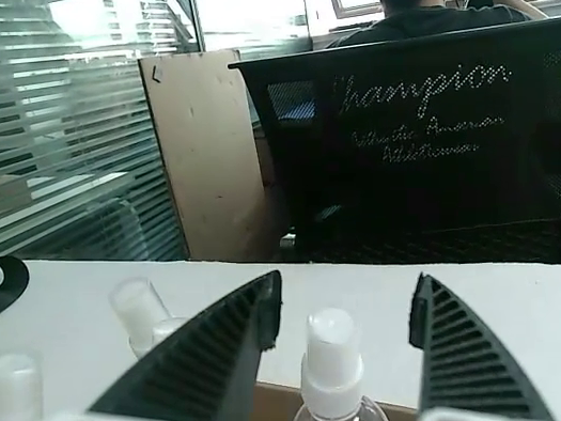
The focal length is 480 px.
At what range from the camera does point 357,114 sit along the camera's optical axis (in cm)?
66.3

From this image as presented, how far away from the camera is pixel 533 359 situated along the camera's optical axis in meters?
0.342

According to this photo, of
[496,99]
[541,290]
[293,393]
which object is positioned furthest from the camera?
[496,99]

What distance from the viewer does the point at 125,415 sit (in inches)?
3.30

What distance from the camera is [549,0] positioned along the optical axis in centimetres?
188.0

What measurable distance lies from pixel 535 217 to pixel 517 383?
666mm

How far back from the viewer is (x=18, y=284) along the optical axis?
602mm

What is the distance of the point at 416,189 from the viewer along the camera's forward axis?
69.9 cm

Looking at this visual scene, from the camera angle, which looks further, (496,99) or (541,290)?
(496,99)

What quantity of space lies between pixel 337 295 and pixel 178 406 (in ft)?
1.288

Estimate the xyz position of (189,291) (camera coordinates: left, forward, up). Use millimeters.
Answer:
(96, 518, -85)

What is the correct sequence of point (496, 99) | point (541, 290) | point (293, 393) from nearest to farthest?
1. point (293, 393)
2. point (541, 290)
3. point (496, 99)

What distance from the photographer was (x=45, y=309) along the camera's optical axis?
20.89 inches

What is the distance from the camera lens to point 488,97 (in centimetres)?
59.6

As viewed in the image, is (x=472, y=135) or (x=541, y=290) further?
(x=472, y=135)

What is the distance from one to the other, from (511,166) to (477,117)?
87 mm

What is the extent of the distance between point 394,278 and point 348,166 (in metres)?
0.265

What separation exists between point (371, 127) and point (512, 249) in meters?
0.281

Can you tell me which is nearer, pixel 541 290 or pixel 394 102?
pixel 541 290

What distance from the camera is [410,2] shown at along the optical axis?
0.779 m

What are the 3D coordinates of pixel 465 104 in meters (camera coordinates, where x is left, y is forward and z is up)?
(-0.239, 0.609, 0.138)

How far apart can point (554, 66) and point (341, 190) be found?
32.6 cm

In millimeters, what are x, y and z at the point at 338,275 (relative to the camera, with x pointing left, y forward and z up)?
(-61, 508, -69)
